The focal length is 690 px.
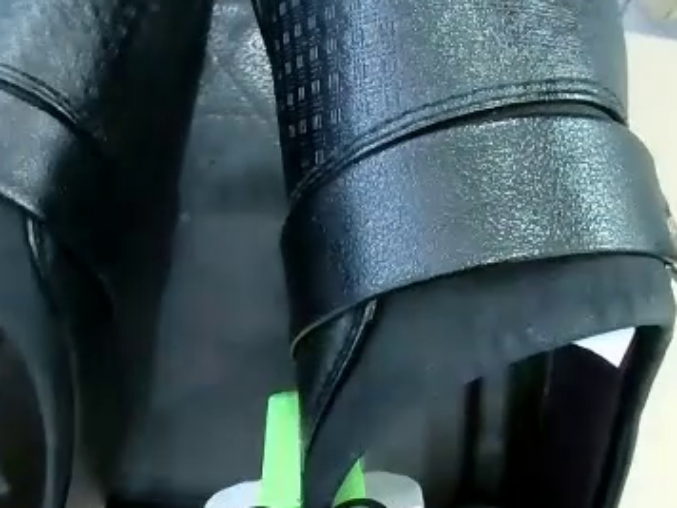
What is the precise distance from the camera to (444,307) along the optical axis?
0.093m

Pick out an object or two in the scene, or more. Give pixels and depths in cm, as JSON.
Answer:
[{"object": "neighbour shoe", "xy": [37, 99], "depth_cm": 13.6}, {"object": "gripped shoe", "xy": [457, 59], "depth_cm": 9.7}]

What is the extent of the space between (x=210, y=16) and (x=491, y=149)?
0.133 metres

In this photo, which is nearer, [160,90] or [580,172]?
[580,172]

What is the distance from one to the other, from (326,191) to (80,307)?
0.071 m

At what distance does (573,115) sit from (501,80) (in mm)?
12

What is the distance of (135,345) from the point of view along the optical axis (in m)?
0.193

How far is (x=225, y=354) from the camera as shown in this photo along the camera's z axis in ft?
0.757

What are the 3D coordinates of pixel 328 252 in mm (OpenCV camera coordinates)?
(-2, 0, 102)

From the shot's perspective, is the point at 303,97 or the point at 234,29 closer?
the point at 303,97

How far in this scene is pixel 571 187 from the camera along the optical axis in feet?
0.301

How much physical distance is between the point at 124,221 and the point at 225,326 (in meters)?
0.077

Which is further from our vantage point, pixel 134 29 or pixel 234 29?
pixel 234 29

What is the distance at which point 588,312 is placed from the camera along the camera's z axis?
9.0cm

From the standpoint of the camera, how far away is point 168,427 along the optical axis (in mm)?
235

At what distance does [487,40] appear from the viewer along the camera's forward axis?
97 millimetres

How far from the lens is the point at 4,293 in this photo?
4.91 inches

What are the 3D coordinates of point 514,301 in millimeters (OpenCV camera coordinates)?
(24, 6, 91)
